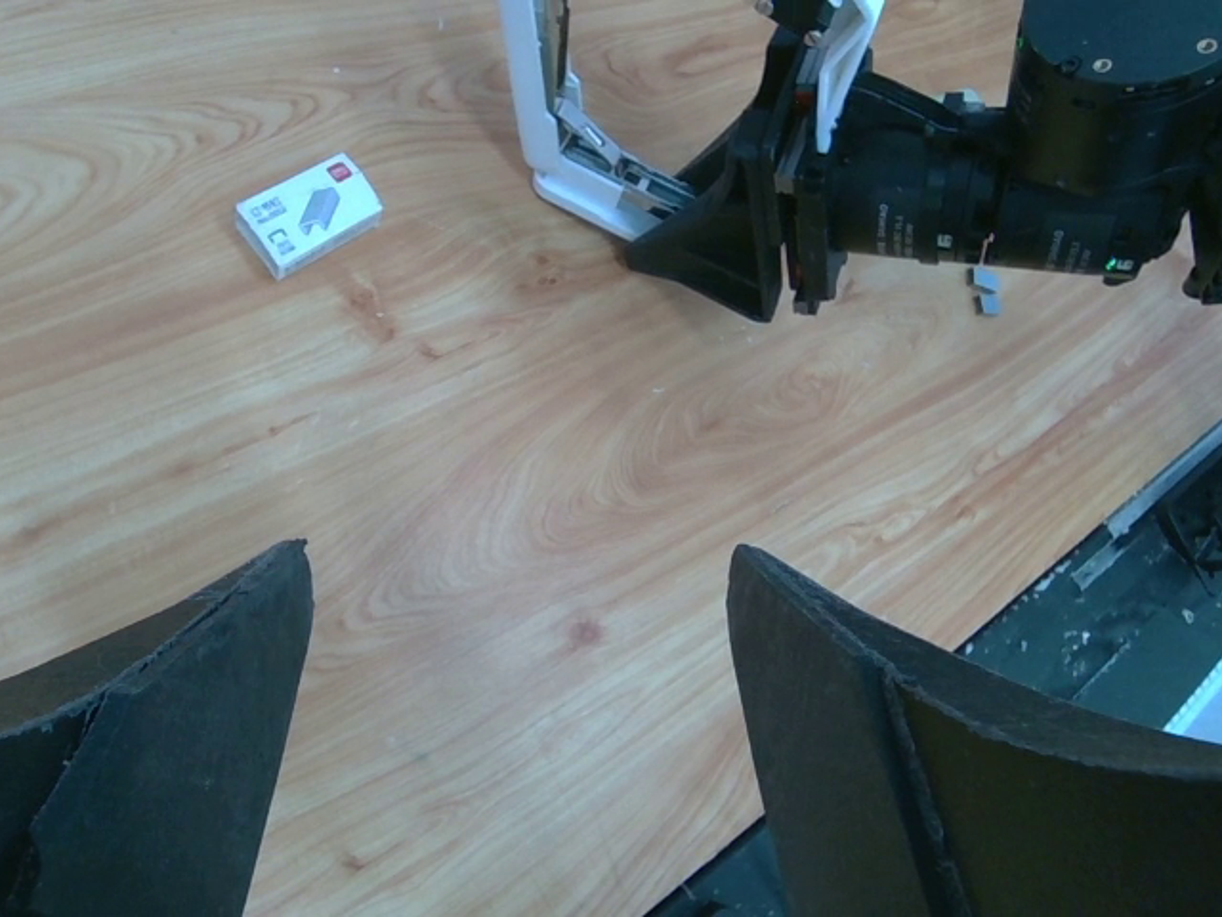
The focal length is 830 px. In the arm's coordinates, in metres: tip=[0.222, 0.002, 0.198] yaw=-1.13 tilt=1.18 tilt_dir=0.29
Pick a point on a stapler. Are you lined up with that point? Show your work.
Stapler: pixel (571, 153)
Where the gripper would land if lowered straight down: (346, 630)
Error right in the picture ≈ 0.086 m
Error up in the picture ≈ 0.222 m
Picture right, in the arm's axes = (cos(yaw), sin(yaw)) = (cos(-1.13), sin(-1.13)) = (0.427, -0.904)
Picture up, in the arm's axes = (-sin(yaw), cos(yaw)) = (0.904, 0.427)
Move = error right × picture right + error up × picture up = 0.086 × (0.427, -0.904) + 0.222 × (0.904, 0.427) = (0.237, 0.017) m
New position = tip + move = (0.222, 0.002) + (0.237, 0.017) = (0.459, 0.019) m
Length of the move = √(0.237² + 0.017²) = 0.238 m
Lined up (within 0.02 m)? 0.238 ≥ 0.02, so no
